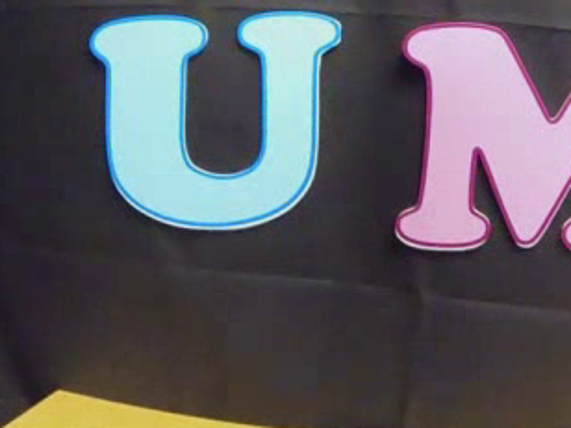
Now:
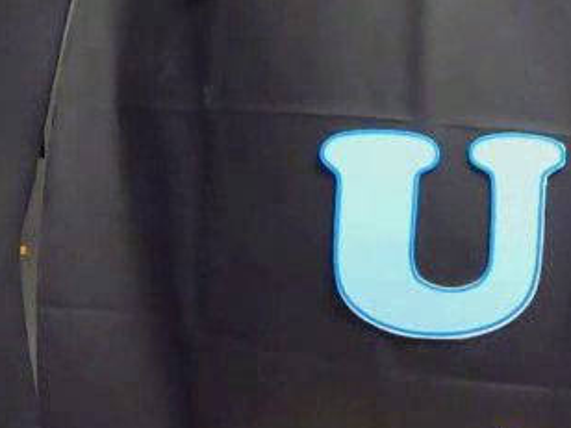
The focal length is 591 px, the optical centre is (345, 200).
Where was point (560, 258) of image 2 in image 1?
[340, 141]
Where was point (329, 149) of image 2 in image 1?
[98, 38]
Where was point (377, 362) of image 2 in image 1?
[164, 258]
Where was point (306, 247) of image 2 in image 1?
[83, 140]
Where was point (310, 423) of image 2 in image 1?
[109, 327]
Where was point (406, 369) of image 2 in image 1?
[194, 265]
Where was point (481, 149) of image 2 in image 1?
[251, 28]
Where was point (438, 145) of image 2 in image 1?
[207, 27]
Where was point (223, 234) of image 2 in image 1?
[9, 138]
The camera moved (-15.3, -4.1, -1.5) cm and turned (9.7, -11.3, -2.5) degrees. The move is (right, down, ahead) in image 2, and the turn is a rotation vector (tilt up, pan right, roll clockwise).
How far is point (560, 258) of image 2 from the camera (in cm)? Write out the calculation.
In image 1: (340, 141)
Lens distortion: too large to triangulate
Depth by eye ≈ 73.8 cm
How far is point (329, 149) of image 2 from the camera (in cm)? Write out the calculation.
In image 1: (98, 38)
Lens distortion: too large to triangulate
Depth by eye ≈ 84.3 cm
